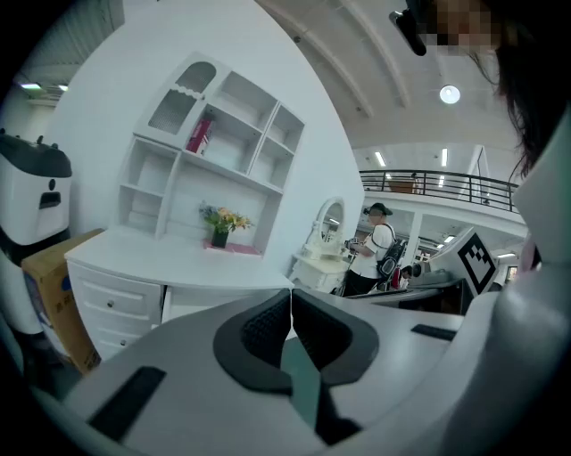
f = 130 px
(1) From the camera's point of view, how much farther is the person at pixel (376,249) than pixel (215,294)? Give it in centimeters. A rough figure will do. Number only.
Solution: 69
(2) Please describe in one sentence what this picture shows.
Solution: A wide-angle view past a dark gripper shows a white desk with shelves and a vase of flowers in a large indoor space, with a white dressing table and a person wearing a hat in the background.
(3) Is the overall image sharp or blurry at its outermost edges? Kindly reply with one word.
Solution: Blurry
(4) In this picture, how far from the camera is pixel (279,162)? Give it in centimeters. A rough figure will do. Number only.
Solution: 109
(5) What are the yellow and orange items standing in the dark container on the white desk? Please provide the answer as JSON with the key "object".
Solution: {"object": "flowers"}
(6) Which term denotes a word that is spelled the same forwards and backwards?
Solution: A palindrome
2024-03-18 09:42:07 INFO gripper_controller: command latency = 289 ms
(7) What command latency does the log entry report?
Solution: 289 ms
